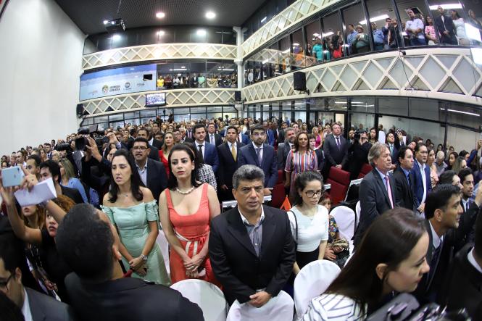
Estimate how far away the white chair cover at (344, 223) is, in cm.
300.8
